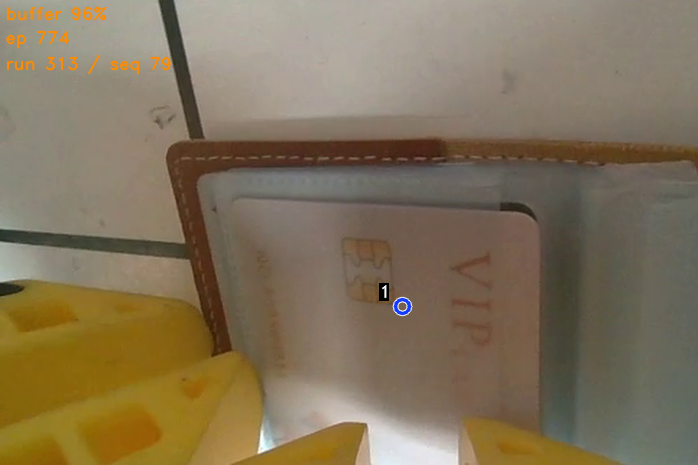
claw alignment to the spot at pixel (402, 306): 0.002 metres to the left, 0.021 metres up
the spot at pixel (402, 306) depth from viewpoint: 0.093 metres
